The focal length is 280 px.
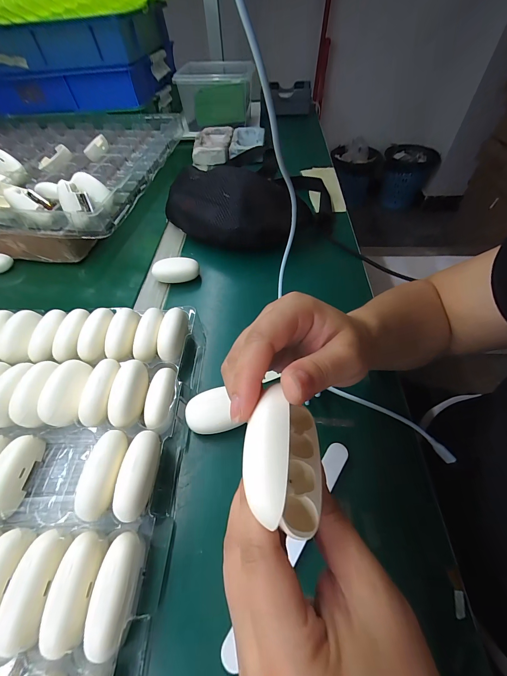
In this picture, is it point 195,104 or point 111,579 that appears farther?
point 195,104

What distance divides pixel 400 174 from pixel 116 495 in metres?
1.817

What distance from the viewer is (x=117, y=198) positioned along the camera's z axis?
1.569ft

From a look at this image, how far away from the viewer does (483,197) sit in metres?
1.109

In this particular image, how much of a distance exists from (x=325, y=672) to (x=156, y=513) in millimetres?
182

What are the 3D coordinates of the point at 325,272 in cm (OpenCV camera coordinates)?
(12.5, -11.3, 48.1)

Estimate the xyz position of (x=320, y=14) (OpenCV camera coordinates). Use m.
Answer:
(0.217, -1.040, 0.896)

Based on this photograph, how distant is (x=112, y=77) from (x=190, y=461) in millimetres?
815

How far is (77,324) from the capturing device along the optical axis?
0.317 m

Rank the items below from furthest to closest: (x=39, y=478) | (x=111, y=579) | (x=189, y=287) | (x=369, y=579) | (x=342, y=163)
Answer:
(x=342, y=163) → (x=189, y=287) → (x=39, y=478) → (x=111, y=579) → (x=369, y=579)

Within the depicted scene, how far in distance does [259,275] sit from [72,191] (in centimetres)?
30.3

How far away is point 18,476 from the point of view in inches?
9.80

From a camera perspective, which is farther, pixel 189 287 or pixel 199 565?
pixel 189 287

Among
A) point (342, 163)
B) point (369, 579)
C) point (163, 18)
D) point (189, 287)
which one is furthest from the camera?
point (342, 163)

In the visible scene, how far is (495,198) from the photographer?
1.076m

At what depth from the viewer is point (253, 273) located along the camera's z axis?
0.429m

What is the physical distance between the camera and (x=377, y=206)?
5.135ft

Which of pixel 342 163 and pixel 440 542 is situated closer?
pixel 440 542

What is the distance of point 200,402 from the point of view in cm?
28.5

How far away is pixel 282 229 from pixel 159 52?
2.085ft

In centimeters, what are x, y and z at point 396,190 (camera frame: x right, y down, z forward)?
(77.9, -80.2, 151.5)

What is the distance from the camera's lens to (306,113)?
2.872 ft

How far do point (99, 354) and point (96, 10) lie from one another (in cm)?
72.3
